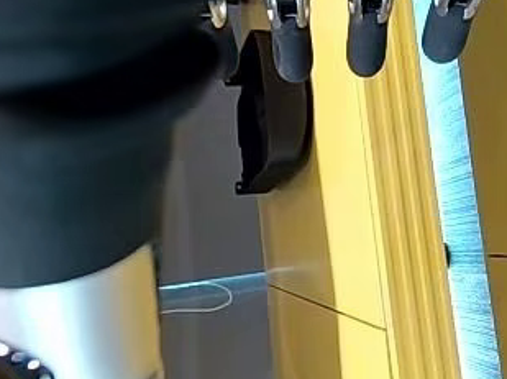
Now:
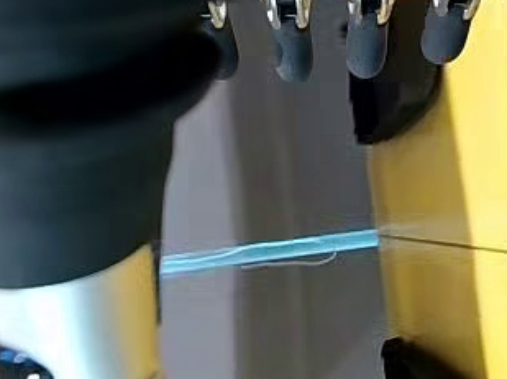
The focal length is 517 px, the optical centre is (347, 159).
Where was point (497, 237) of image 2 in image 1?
[355, 304]
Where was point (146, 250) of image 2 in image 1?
on the gripper
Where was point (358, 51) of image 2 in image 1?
on the gripper
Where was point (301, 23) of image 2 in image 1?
on the gripper
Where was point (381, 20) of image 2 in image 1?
on the gripper
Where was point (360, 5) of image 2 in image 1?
on the gripper
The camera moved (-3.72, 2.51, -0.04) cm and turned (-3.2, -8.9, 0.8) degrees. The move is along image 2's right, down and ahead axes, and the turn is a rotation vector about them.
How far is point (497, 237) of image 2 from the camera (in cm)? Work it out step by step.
Match in image 1: (355, 304)
Lens distortion: small
Without the rotation = (355, 304) rotated by (3.2, 8.9, -0.8) degrees = (437, 274)
Parallax in x = 437 - 497 = -60 px
Pixels from centre = 437 - 347 = 90 px
Depth = (focal length × move right - pixels from centre × move ahead) / parallax = (517 × (-3.72) - 90 × (-0.04)) / (-60) = (-1923.24 - (-3.6)) / (-60) = -1919.64 / (-60) = 32.0 cm
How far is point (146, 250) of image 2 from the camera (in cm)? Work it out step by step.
Match in image 1: it moves with the camera, so can't triangulate
Depth ≈ 7.4 cm
